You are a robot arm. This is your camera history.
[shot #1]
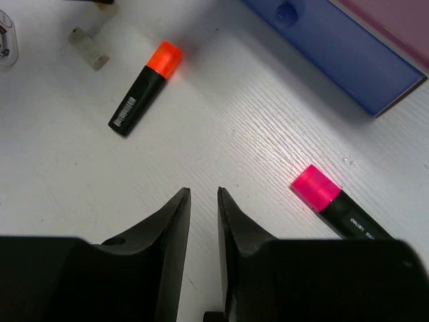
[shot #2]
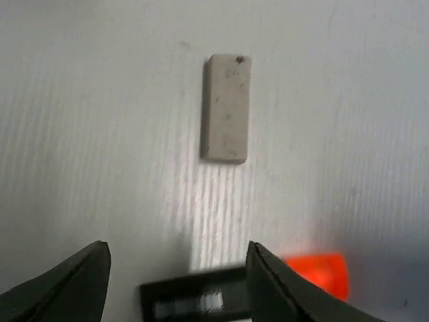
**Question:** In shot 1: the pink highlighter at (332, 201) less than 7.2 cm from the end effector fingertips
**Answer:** no

